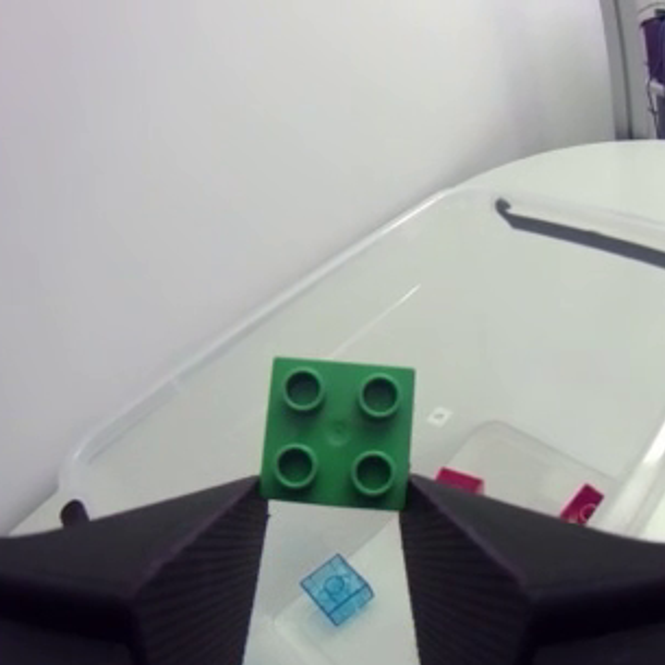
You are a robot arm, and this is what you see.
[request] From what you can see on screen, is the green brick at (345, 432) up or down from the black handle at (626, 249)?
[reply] Down.
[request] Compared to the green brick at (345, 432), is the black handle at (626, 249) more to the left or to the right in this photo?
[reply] Right.
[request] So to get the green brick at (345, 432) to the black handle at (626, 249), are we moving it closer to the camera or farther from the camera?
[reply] Farther.
